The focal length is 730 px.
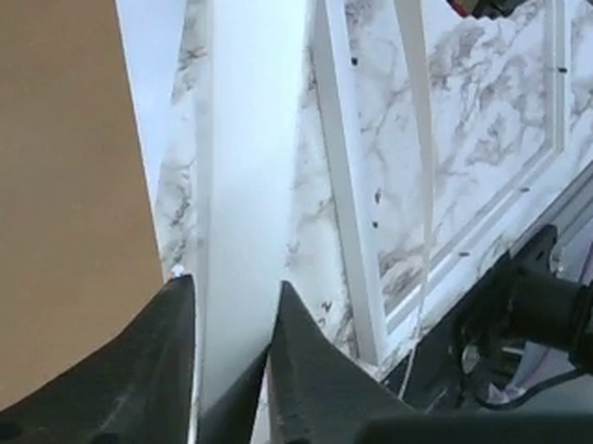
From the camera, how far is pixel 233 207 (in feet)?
0.36

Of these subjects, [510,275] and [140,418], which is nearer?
[140,418]

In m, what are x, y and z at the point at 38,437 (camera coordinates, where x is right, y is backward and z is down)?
(-0.025, -0.070, 0.021)

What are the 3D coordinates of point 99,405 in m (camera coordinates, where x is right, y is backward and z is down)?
(-0.023, -0.083, 0.021)

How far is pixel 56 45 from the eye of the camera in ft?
0.90

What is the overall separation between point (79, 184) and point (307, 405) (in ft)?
0.76

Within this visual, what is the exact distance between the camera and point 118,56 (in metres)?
0.30

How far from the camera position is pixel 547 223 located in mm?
719

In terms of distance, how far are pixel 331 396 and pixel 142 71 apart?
0.25 m

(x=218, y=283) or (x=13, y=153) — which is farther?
(x=13, y=153)

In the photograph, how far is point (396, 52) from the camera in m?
0.46

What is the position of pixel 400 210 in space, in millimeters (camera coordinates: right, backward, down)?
(71, -505, -8)

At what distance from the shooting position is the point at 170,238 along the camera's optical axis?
341mm

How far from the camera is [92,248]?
1.005 feet

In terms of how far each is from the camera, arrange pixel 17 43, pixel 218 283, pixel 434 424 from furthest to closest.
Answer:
pixel 17 43, pixel 218 283, pixel 434 424

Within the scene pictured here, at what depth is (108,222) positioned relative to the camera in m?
0.31

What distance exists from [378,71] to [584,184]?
431mm

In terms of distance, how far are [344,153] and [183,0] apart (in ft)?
0.47

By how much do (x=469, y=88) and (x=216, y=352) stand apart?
1.547ft

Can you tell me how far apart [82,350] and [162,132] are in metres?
0.10

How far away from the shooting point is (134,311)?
33.2cm

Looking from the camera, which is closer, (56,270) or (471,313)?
(56,270)

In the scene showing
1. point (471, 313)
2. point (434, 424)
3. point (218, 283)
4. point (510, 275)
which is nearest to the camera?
point (434, 424)
